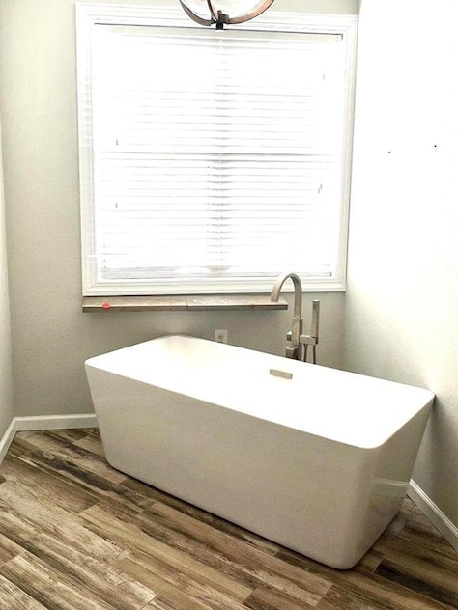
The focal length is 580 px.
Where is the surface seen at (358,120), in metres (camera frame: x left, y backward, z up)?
(-0.69, -3.08, 0.99)

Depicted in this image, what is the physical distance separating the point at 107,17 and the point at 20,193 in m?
1.00

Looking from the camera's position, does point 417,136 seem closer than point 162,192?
Yes

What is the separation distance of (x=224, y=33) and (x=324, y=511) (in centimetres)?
235

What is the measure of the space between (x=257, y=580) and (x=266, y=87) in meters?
2.35

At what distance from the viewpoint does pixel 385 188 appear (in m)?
2.80

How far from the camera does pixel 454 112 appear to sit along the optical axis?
218 cm

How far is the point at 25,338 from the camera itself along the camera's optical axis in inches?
122

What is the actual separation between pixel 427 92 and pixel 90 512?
224cm

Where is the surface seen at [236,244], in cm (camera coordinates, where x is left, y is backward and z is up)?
(-4, -324, 34)

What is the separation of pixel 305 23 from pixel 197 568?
2.63 m

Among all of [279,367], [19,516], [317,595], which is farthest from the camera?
[279,367]

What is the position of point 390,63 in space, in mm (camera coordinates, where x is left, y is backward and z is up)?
(-760, -2692, 1138)

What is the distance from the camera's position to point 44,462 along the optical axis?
2.87 m

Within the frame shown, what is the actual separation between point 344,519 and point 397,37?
2071mm

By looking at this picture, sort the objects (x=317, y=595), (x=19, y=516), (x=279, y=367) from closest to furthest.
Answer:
(x=317, y=595) → (x=19, y=516) → (x=279, y=367)

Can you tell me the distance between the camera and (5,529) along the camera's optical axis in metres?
2.33

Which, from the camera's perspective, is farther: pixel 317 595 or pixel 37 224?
pixel 37 224

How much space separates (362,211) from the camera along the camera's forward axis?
10.1ft

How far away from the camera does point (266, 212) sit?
3.23 m

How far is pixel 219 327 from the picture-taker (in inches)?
128

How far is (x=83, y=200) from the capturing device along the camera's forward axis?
9.84 ft

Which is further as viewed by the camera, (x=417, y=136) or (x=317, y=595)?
(x=417, y=136)
